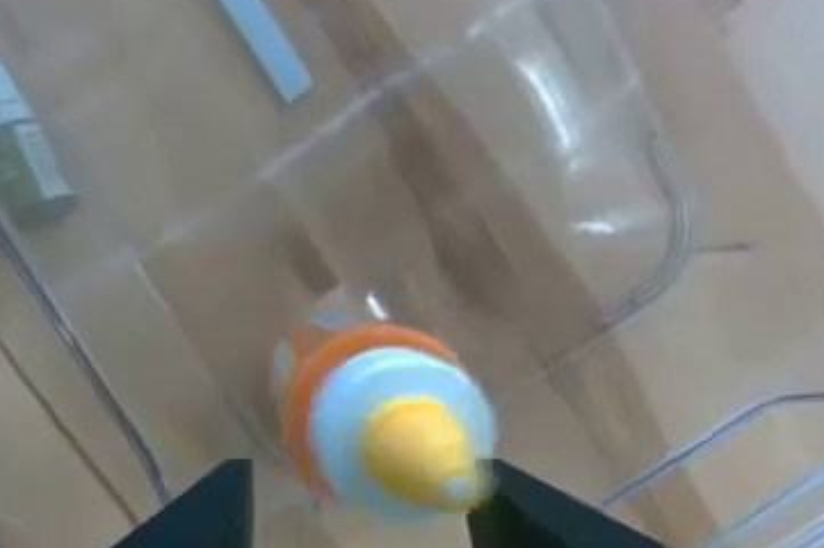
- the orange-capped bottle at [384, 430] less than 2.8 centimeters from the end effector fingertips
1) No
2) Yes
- 2)
